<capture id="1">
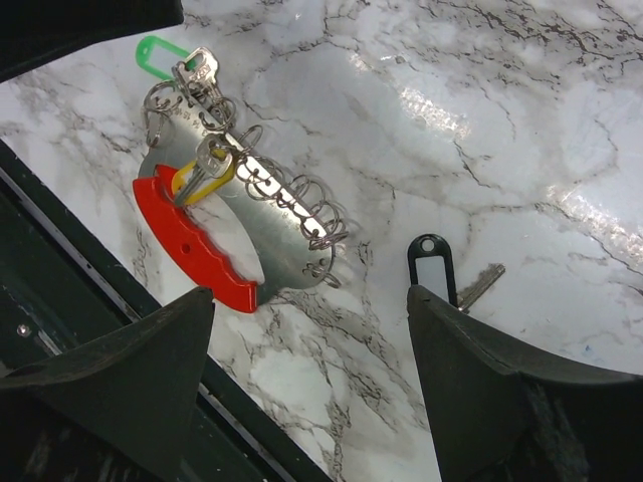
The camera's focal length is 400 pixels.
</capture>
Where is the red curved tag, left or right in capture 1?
left
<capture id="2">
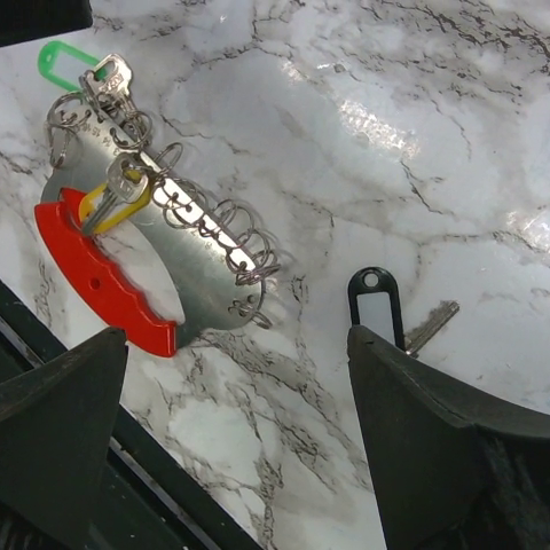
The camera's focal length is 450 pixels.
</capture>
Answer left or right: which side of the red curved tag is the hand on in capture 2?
right
